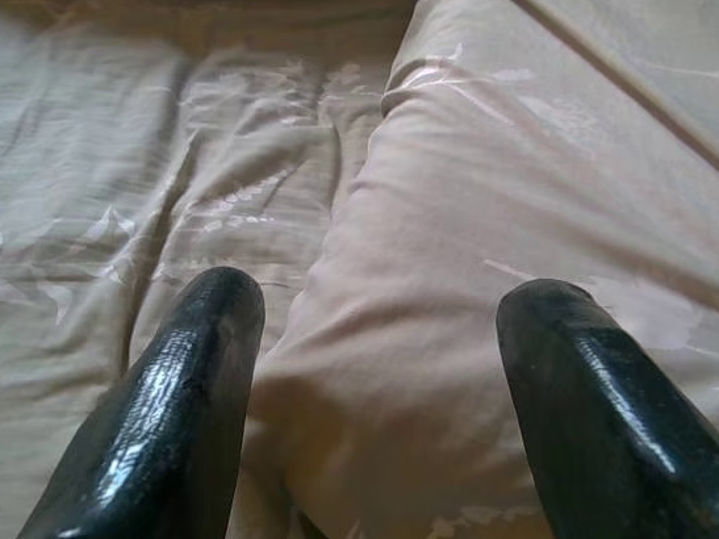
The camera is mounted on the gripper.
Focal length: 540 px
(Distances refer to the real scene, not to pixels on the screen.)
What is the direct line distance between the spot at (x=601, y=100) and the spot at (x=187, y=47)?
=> 408 mm
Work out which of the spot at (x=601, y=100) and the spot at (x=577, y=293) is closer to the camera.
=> the spot at (x=577, y=293)
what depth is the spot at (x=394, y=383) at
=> 229 mm
